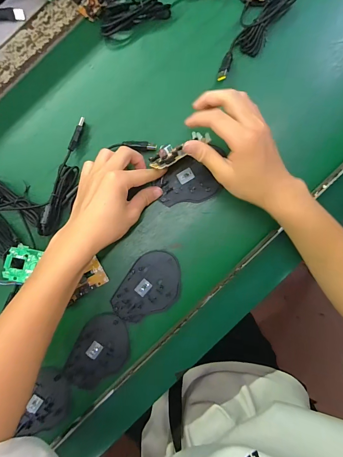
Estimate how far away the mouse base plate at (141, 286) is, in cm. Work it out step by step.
Endpoints: (173, 254), (128, 322)
Real size ≈ 11.4 cm
Apparent size = √((173 − 128)² + (322 − 254)²) = 82 px
Focal length ≈ 270 px
Distance = focal length × real size ÷ apparent size = 270 × 11.4 ÷ 82 = 37.5 cm
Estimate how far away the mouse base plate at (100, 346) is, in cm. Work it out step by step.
Endpoints: (121, 319), (77, 387)
Real size ≈ 11.1 cm
Apparent size = √((121 − 77)² + (387 − 319)²) = 81 px
Distance = focal length × real size ÷ apparent size = 270 × 11.1 ÷ 81 = 37.0 cm
